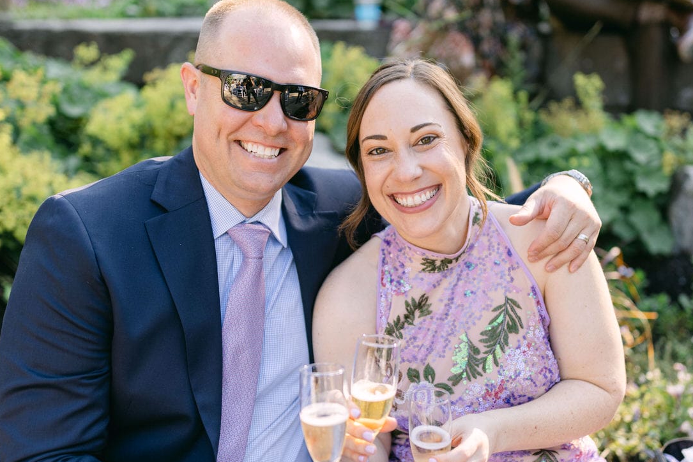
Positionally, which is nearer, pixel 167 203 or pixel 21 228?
pixel 167 203

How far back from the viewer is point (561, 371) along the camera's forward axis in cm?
242

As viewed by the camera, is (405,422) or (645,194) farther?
(645,194)

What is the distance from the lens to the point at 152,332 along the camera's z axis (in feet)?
7.37

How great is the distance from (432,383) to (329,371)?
0.67 m

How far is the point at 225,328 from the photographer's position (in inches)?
93.3

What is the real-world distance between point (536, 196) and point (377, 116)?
626 mm

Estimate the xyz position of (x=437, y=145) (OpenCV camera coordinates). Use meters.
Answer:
(0.29, -0.28, 2.36)

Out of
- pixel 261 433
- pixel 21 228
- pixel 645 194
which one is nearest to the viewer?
pixel 261 433

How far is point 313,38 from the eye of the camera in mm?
2574

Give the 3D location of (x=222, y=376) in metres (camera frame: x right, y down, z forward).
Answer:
(-0.39, 0.46, 2.34)

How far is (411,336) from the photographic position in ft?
8.12

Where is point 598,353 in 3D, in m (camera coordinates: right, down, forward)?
(0.81, 0.40, 2.33)

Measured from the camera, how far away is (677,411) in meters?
3.65

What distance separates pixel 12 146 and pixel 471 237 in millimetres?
3167

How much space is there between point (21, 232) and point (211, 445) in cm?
217

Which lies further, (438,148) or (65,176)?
(65,176)

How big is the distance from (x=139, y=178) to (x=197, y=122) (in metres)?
0.27

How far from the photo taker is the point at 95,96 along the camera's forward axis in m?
5.23

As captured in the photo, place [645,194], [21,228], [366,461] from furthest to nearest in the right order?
[645,194], [21,228], [366,461]

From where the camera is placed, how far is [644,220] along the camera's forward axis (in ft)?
17.0

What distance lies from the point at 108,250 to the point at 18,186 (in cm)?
212

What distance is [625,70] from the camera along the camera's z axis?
625 centimetres
